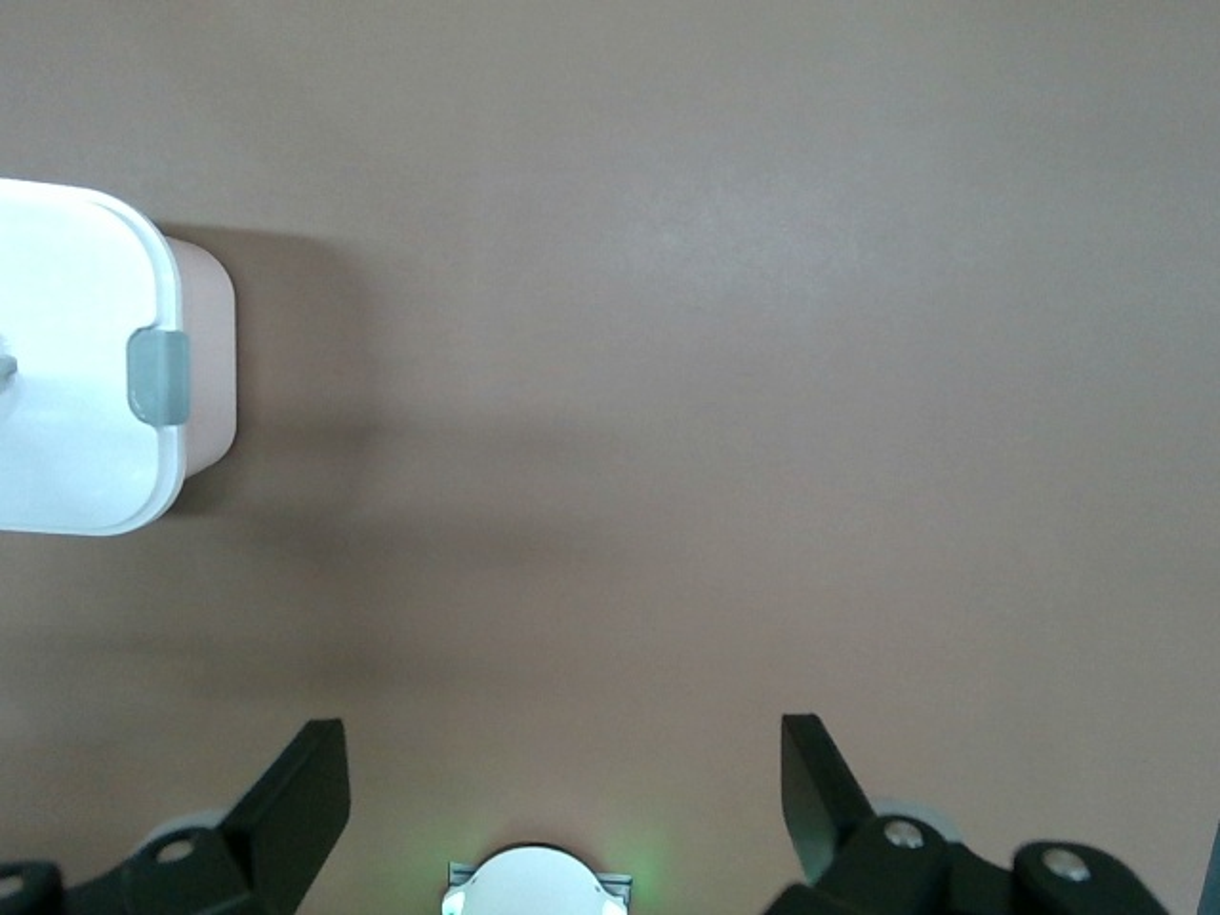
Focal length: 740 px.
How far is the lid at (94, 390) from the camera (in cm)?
51.2
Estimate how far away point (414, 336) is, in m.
0.643
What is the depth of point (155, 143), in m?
0.613
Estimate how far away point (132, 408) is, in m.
0.499
